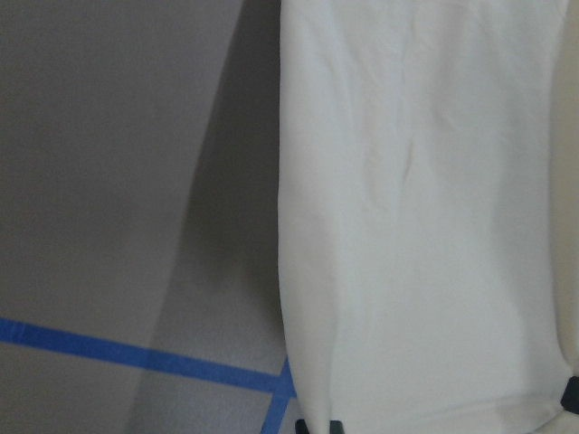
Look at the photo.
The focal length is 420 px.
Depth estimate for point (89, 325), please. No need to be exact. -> 19 centimetres
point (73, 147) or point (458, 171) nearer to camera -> point (73, 147)
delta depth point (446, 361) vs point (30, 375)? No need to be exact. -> 6 centimetres
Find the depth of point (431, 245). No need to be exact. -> 24 centimetres
